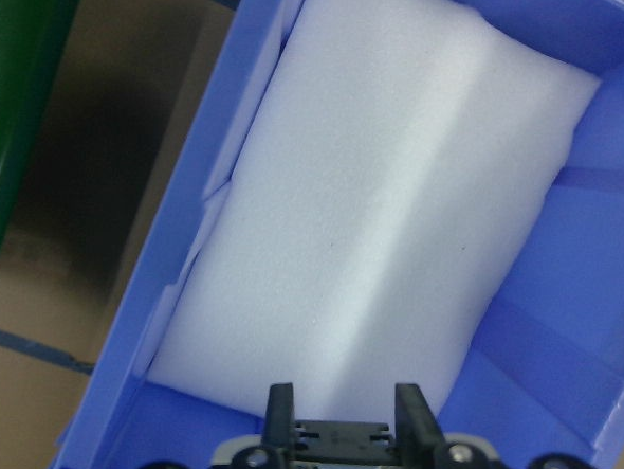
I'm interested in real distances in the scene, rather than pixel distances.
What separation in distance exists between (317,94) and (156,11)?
0.345 feet

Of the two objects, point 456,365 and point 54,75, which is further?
point 456,365

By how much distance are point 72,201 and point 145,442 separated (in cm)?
14.4

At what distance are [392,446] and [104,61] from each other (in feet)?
0.832

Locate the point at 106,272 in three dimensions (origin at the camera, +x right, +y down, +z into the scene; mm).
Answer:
(-125, 23, 298)

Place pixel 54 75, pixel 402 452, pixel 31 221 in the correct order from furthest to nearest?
pixel 31 221, pixel 54 75, pixel 402 452

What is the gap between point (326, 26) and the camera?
0.857 feet

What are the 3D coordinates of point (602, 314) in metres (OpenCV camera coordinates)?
(0.131, 0.036, 0.222)

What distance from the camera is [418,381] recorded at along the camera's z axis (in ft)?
0.985

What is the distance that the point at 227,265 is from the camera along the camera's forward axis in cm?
27.7

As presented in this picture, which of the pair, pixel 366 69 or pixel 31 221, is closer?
pixel 366 69

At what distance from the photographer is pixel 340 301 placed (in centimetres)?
28.8

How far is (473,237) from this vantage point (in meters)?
0.290

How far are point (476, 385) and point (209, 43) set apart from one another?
0.250m

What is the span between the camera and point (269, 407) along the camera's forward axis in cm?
14.2

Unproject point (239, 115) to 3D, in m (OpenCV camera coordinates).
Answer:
(-0.026, -0.043, 0.177)

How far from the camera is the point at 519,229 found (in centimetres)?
29.1

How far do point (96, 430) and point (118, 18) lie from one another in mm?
219

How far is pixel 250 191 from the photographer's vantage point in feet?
0.892

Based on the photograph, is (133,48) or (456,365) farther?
(456,365)

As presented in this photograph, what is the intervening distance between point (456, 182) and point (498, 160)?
0.090ft

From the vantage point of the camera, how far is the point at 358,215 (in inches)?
11.06

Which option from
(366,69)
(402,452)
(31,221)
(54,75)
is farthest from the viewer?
(31,221)
